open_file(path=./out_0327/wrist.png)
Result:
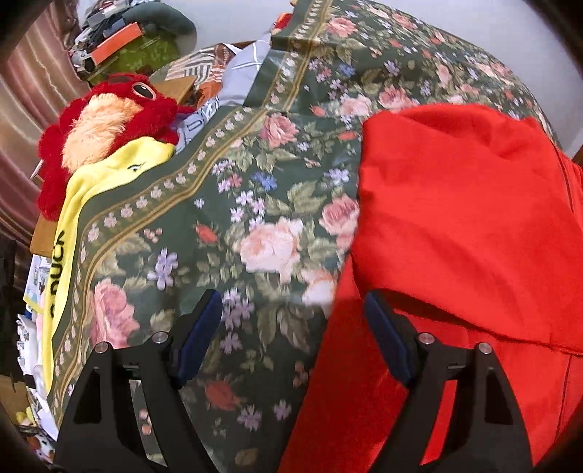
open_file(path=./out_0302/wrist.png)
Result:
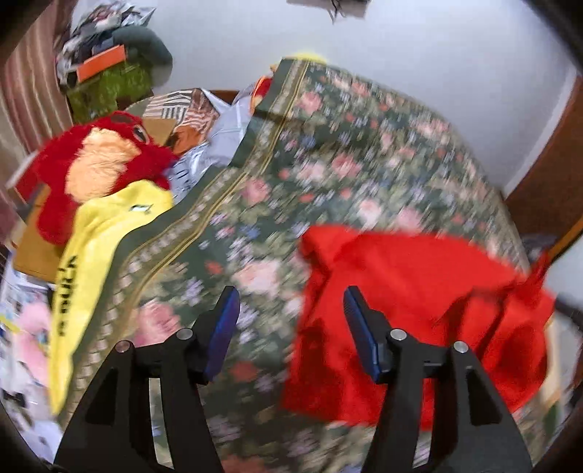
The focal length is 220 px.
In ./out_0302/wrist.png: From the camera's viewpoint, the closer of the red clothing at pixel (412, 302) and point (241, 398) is point (241, 398).
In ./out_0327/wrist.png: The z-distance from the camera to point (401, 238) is 13.0 cm.
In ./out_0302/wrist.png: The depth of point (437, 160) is 40.2 cm.
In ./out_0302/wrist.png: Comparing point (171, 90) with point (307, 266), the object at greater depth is point (171, 90).
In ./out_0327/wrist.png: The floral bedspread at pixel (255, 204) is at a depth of 19.4 cm.
